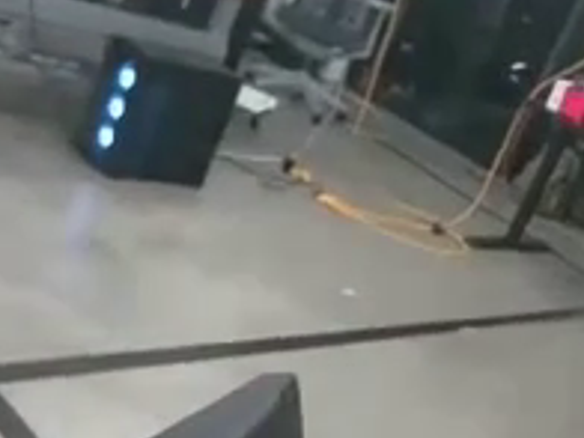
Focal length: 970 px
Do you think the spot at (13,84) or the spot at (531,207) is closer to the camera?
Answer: spot at (13,84)
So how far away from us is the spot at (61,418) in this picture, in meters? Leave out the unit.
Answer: 2.38
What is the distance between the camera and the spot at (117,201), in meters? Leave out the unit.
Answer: 3.79
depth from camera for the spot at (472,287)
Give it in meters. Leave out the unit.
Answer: 4.39
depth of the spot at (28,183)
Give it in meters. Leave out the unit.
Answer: 3.62
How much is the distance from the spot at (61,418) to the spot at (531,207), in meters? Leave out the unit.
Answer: 3.51
